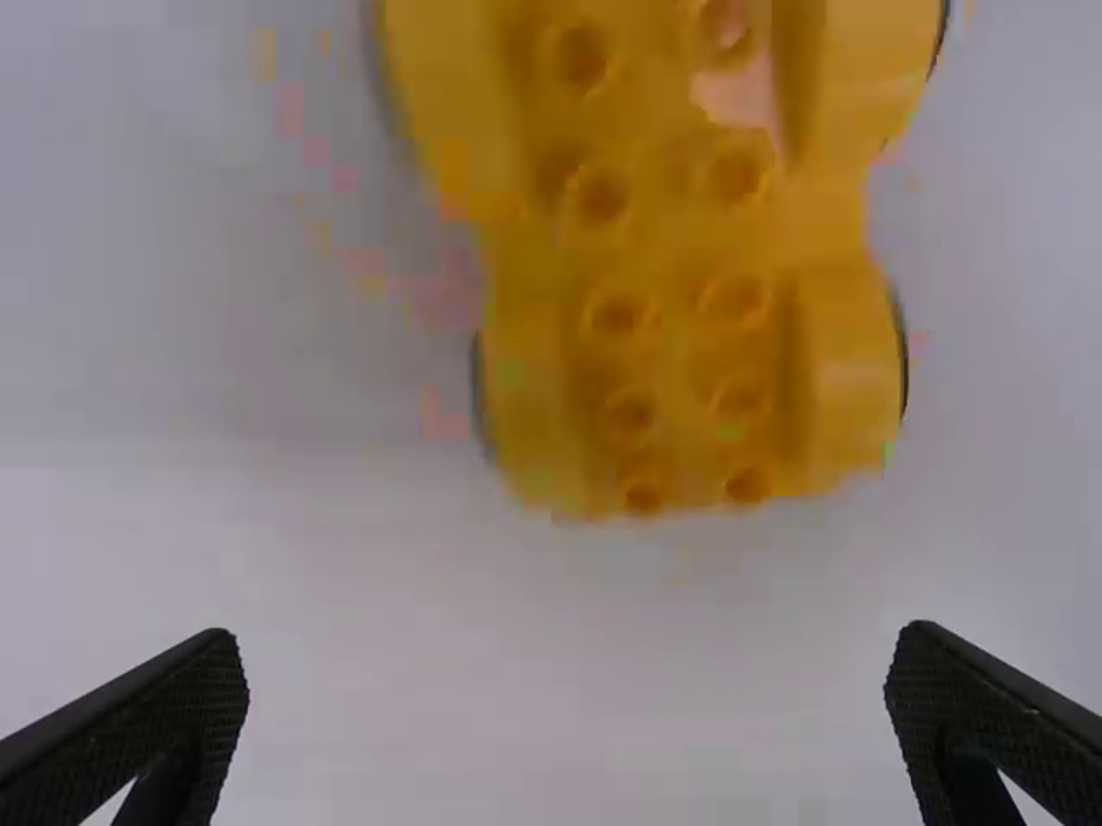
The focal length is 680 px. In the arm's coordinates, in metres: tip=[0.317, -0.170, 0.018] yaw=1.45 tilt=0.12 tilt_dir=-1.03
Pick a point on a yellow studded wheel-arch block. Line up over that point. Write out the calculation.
Yellow studded wheel-arch block: at (651, 162)
Going straight down, the gripper lands at: (591, 469)
Offset right in the picture ≈ 0.008 m
Offset up in the picture ≈ 0.063 m
Picture right, in the arm's axes = (cos(yaw), sin(yaw)) = (cos(1.45), sin(1.45)) = (0.121, 0.993)
Picture up, in the arm's axes = (-sin(yaw), cos(yaw)) = (-0.993, 0.121)
Move = offset right × picture right + offset up × picture up = 0.008 × (0.121, 0.993) + 0.063 × (-0.993, 0.121) = (-0.062, 0.016) m
New position = tip + move = (0.317, -0.170) + (-0.062, 0.016) = (0.255, -0.154) m
Length of the move = √((-0.062)² + 0.016²) = 0.064 m
Lined up before the move (within 0.02 m)? 0.064 ≥ 0.02, so no
